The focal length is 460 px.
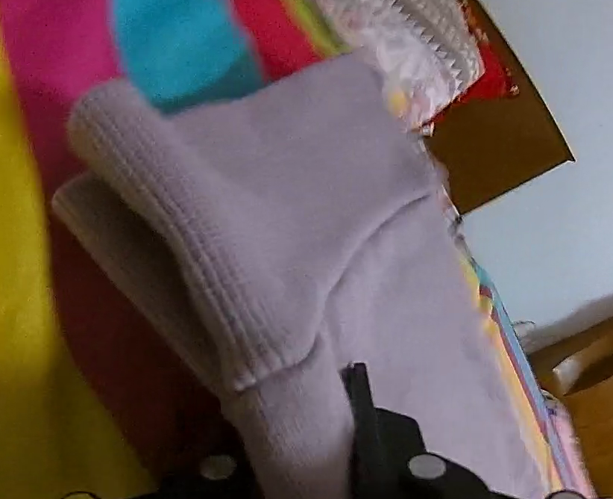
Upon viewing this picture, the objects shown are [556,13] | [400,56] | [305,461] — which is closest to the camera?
[305,461]

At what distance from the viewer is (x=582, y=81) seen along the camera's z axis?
1.265 meters

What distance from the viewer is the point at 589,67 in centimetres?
124.2

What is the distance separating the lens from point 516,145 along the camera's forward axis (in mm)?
1383

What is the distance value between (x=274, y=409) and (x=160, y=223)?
0.126 ft

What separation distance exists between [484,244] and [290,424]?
1595 millimetres

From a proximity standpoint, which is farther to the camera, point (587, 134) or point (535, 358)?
point (535, 358)

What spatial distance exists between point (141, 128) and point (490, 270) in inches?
64.43

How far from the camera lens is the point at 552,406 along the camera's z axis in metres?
1.272

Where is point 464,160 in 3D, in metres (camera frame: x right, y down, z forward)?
(0.524, -0.301, 1.458)

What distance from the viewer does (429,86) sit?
97.7 cm

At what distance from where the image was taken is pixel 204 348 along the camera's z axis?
0.267 ft

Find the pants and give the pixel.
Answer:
[299, 254]

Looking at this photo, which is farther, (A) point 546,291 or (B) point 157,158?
(A) point 546,291

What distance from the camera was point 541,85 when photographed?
4.337 feet

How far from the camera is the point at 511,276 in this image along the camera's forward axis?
1.540m

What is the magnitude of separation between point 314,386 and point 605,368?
1710mm

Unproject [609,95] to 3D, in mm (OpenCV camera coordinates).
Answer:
(1010, -528, 1243)
